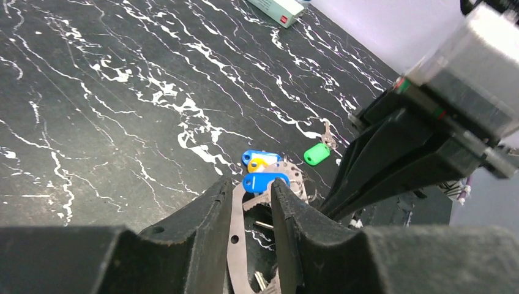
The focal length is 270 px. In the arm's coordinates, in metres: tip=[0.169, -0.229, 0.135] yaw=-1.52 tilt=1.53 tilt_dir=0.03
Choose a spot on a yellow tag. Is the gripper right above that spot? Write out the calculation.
Yellow tag: pixel (256, 162)
Going straight down, the gripper lands at: (199, 244)
Error right in the picture ≈ 0.049 m
Error up in the picture ≈ 0.090 m
Picture right, in the arm's axes = (cos(yaw), sin(yaw)) = (cos(-1.52), sin(-1.52)) = (0.051, -0.999)
Picture up, in the arm's axes = (-sin(yaw), cos(yaw)) = (0.999, 0.051)
Move = error right · picture right + error up · picture up = 0.049 · (0.051, -0.999) + 0.090 · (0.999, 0.051) = (0.092, -0.044) m
Target = tip + move = (0.169, -0.229) + (0.092, -0.044) = (0.261, -0.273) m
Distance to move = √(0.092² + (-0.044)²) = 0.102 m
Lined up (within 0.02 m)? 0.102 ≥ 0.02, so no
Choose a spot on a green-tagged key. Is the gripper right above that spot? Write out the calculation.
Green-tagged key: pixel (316, 154)
Going straight down, the gripper lands at: (199, 244)
Error right in the picture ≈ 0.141 m
Error up in the picture ≈ 0.134 m
Picture right, in the arm's axes = (cos(yaw), sin(yaw)) = (cos(-1.52), sin(-1.52)) = (0.051, -0.999)
Picture up, in the arm's axes = (-sin(yaw), cos(yaw)) = (0.999, 0.051)
Move = error right · picture right + error up · picture up = 0.141 · (0.051, -0.999) + 0.134 · (0.999, 0.051) = (0.141, -0.134) m
Target = tip + move = (0.169, -0.229) + (0.141, -0.134) = (0.310, -0.363) m
Distance to move = √(0.141² + (-0.134)²) = 0.195 m
Lined up (within 0.02 m)? 0.195 ≥ 0.02, so no
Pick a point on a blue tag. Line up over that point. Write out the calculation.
Blue tag: pixel (256, 180)
Going straight down, the gripper lands at: (199, 244)
Error right in the picture ≈ 0.045 m
Error up in the picture ≈ 0.063 m
Picture right, in the arm's axes = (cos(yaw), sin(yaw)) = (cos(-1.52), sin(-1.52)) = (0.051, -0.999)
Picture up, in the arm's axes = (-sin(yaw), cos(yaw)) = (0.999, 0.051)
Move = error right · picture right + error up · picture up = 0.045 · (0.051, -0.999) + 0.063 · (0.999, 0.051) = (0.065, -0.042) m
Target = tip + move = (0.169, -0.229) + (0.065, -0.042) = (0.234, -0.271) m
Distance to move = √(0.065² + (-0.042)²) = 0.077 m
Lined up before the move (within 0.02 m)? 0.077 ≥ 0.02, so no
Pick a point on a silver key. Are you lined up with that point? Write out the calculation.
Silver key: pixel (328, 141)
Going straight down, the gripper lands at: (199, 244)
Error right in the picture ≈ 0.169 m
Error up in the picture ≈ 0.167 m
Picture right, in the arm's axes = (cos(yaw), sin(yaw)) = (cos(-1.52), sin(-1.52)) = (0.051, -0.999)
Picture up, in the arm's axes = (-sin(yaw), cos(yaw)) = (0.999, 0.051)
Move = error right · picture right + error up · picture up = 0.169 · (0.051, -0.999) + 0.167 · (0.999, 0.051) = (0.175, -0.160) m
Target = tip + move = (0.169, -0.229) + (0.175, -0.160) = (0.344, -0.389) m
Distance to move = √(0.175² + (-0.160)²) = 0.237 m
Lined up (within 0.02 m)? 0.237 ≥ 0.02, so no
